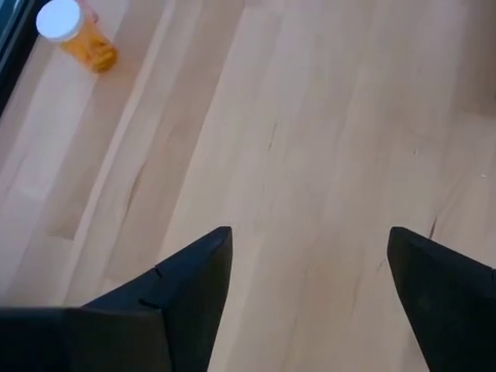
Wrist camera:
Query: Looking at this wrist-camera photo, should the end effector go up or down to be pointed right at the orange bottle near (65, 26)?
Result: Up.
Query: How far back from the lens is the orange bottle near (65, 26)? [cm] A rough figure will do.
Result: 32cm.
Query: Tell me the sideways distance I'd have to cover to line up with the orange bottle near (65, 26). [cm] A rough figure will do.
Result: Left by 21cm.
